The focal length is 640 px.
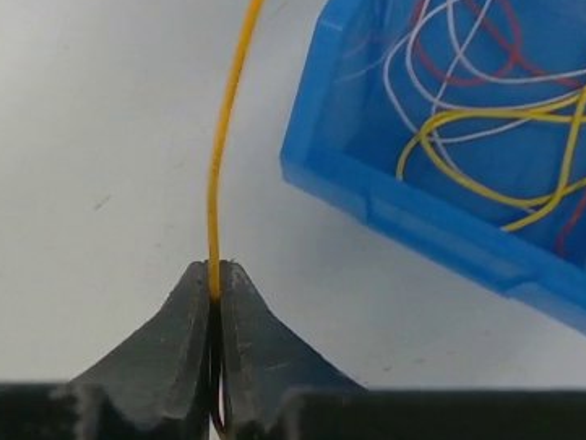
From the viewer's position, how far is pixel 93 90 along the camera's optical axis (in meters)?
0.348

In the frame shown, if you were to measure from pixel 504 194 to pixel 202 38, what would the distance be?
181 mm

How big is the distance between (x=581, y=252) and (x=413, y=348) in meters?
0.088

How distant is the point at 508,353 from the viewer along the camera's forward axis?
0.301 m

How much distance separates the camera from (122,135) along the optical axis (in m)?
0.339

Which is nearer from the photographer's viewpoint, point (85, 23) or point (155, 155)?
point (155, 155)

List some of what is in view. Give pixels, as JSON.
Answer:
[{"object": "blue bin", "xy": [473, 216]}]

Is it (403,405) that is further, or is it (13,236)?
(13,236)

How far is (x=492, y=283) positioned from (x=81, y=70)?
244mm

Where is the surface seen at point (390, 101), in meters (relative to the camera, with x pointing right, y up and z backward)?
(0.049, 0.060, -0.329)

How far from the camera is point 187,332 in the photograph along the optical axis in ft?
0.321

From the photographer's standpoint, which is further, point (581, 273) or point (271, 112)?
point (271, 112)

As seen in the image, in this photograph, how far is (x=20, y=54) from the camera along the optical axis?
357 millimetres

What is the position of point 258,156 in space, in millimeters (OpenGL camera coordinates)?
(-18, 33, -332)

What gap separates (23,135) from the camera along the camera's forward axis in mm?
342

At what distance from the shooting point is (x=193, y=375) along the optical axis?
0.082m

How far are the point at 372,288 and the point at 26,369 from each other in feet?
0.577

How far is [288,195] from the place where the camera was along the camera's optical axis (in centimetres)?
32.6
